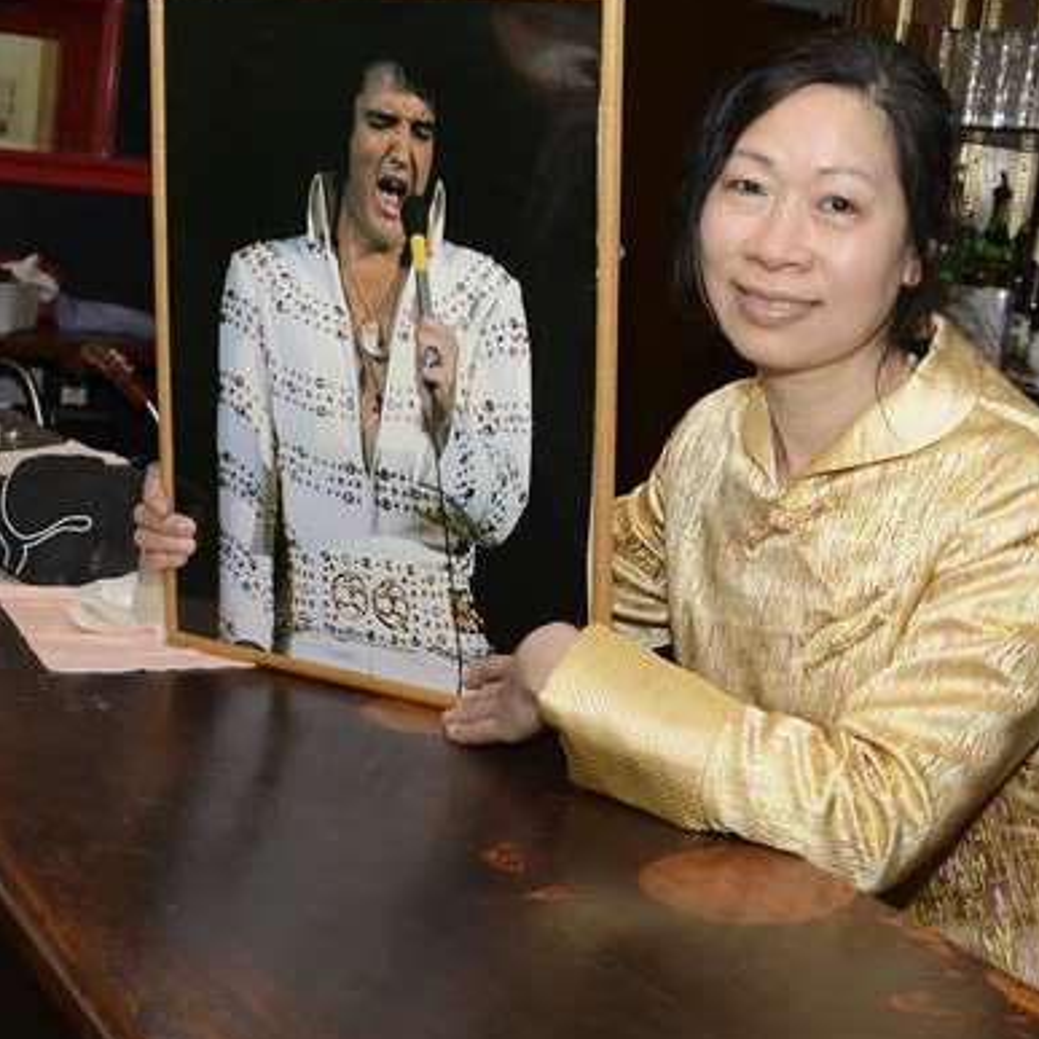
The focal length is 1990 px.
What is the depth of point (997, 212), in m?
4.082
